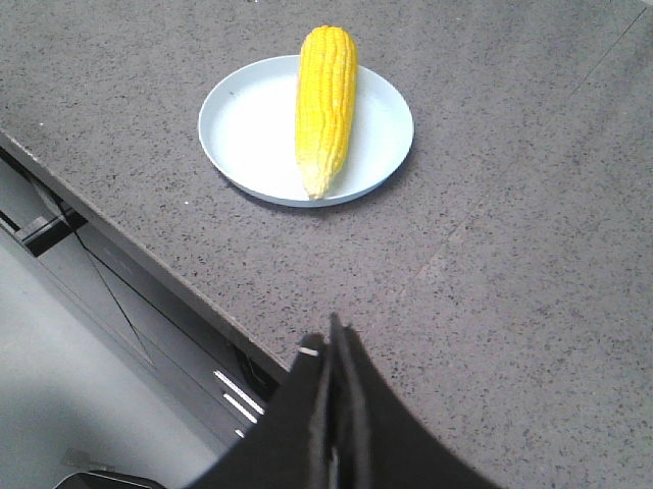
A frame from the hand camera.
Which has the larger depth value, the point at (x=464, y=70) or the point at (x=561, y=267)? Answer: The point at (x=464, y=70).
Please determine how far apart the point at (x=464, y=70) and the point at (x=213, y=32) are. Answer: 26.4 centimeters.
What distance separates the point at (x=621, y=389) from the camera? Answer: 32.1 centimeters.
distance from camera to the point at (x=213, y=32)? Answer: 53.2 centimeters.
What is the distance between the point at (x=621, y=389) and the point at (x=586, y=114), measured point to point? Answer: 27.3 centimeters.
Checking: how far is the point at (x=297, y=350) from my camera right now? Answer: 32.6 centimeters.
Length of the straight line joining the point at (x=625, y=87) and the point at (x=561, y=267)? Answer: 25.6 centimeters.
